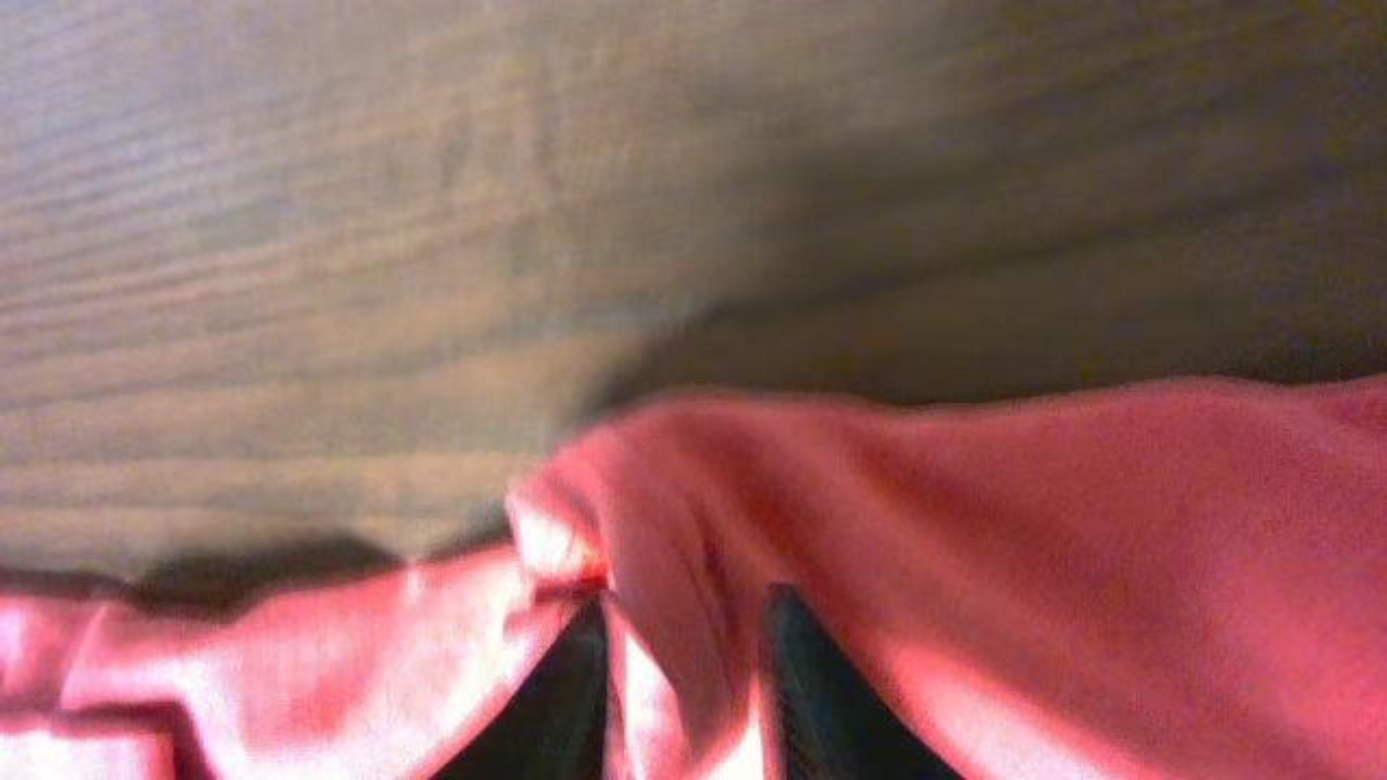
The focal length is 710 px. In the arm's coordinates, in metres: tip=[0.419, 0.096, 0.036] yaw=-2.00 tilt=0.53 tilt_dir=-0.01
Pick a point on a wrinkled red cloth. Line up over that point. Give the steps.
Wrinkled red cloth: at (1086, 564)
Spot straight below the gripper: (736, 580)
Gap right in the picture: about 0.061 m
Gap up in the picture: about 0.005 m
Picture right, in the arm's axes = (cos(yaw), sin(yaw)) = (cos(-2.00), sin(-2.00)) = (-0.416, -0.909)
Picture up, in the arm's axes = (-sin(yaw), cos(yaw)) = (0.909, -0.416)
Move = gap right * picture right + gap up * picture up = 0.061 * (-0.416, -0.909) + 0.005 * (0.909, -0.416) = (-0.021, -0.058) m
Goal = tip + move = (0.419, 0.096) + (-0.021, -0.058) = (0.398, 0.038) m
Length of the move = sqrt((-0.021)^2 + (-0.058)^2) = 0.062 m
Already lined up (within 0.02 m)? 0.062 >= 0.02, so no
